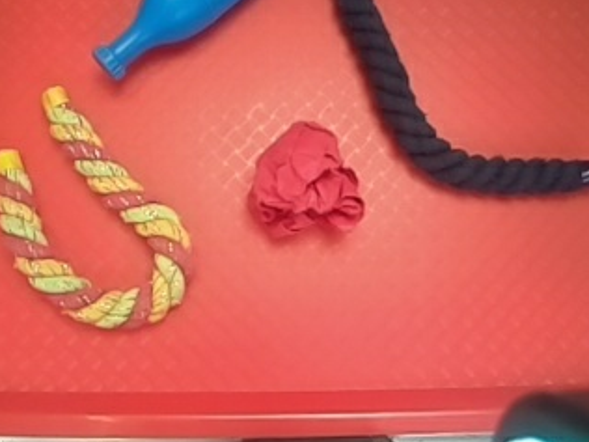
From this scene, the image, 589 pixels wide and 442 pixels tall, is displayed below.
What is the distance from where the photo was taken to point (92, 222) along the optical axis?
0.925 ft

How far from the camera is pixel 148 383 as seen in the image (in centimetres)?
27.4

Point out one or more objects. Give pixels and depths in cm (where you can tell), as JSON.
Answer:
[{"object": "striped multicoloured rope", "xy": [159, 224]}, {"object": "bright red tray", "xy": [537, 301], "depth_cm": 29.8}, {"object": "navy rope", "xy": [384, 66]}, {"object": "red paper", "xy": [308, 183], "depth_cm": 26.7}]

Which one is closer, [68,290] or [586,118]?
[68,290]

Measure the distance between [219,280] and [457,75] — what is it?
0.156m

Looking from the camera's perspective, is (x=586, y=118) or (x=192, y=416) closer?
(x=192, y=416)

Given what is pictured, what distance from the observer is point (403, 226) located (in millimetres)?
296

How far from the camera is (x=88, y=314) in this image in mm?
271

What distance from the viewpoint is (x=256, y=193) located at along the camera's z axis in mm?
270

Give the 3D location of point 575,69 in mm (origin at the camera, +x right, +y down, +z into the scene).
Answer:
(144, -77, 317)

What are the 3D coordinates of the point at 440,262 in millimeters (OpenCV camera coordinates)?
(70, 20, 296)

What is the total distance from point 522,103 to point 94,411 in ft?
0.826

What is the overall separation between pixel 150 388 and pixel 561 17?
0.277m

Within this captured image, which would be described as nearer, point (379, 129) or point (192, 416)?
point (192, 416)

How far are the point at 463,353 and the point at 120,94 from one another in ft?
0.670

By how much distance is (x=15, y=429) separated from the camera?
256 mm

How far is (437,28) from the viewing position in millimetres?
313

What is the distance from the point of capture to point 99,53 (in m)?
0.272
